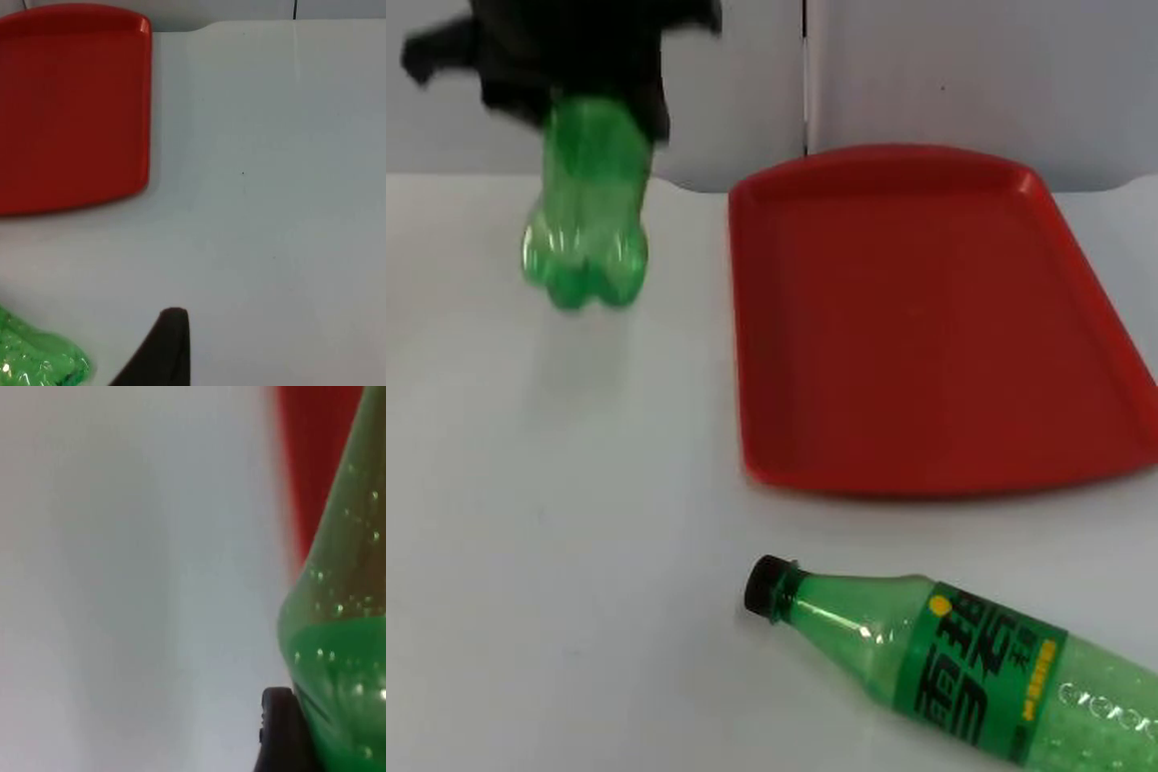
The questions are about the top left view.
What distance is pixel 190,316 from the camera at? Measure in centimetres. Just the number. 42.0
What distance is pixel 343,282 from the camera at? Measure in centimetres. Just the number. 43.1
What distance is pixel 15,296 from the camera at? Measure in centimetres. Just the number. 44.6
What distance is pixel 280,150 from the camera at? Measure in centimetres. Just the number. 54.7
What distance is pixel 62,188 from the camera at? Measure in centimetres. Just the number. 52.7
